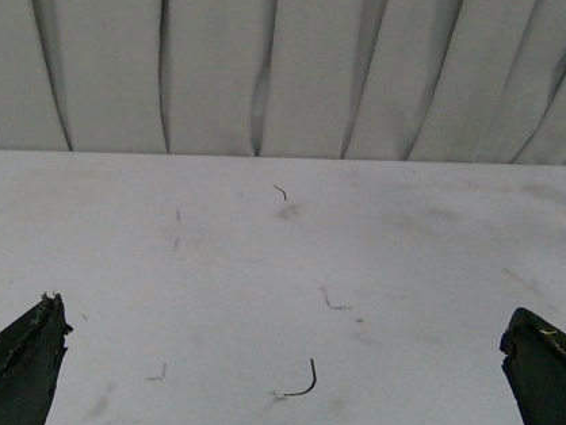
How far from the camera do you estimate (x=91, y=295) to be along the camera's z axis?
0.46 meters

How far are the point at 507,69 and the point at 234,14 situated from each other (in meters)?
0.31

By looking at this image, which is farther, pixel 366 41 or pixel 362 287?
pixel 366 41

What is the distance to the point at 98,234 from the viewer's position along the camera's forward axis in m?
0.53

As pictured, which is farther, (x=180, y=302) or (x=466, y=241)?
(x=466, y=241)

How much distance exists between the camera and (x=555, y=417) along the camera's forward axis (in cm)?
9.2

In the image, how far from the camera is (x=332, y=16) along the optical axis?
56.7 cm

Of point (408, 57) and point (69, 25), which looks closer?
point (69, 25)

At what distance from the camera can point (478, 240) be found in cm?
58.6

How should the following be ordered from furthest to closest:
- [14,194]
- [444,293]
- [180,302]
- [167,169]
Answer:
[167,169], [14,194], [444,293], [180,302]

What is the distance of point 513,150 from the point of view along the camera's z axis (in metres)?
0.72

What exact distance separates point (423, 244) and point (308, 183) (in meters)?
0.15

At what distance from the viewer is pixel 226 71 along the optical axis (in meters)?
0.60

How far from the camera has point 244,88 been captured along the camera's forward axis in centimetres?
61.9

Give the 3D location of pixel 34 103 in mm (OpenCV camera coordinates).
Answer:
(-292, -128, 604)

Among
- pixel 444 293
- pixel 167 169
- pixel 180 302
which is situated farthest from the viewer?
pixel 167 169

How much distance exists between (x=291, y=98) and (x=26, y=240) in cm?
33.1

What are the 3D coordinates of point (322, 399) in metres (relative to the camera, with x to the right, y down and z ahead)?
(0.028, 0.134, 0.396)

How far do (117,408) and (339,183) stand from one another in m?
0.38

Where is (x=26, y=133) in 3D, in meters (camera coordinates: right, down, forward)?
(-0.315, -0.097, 0.633)

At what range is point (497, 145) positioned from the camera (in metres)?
0.71

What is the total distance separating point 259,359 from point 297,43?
1.115 feet

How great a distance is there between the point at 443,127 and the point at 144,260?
0.40 m
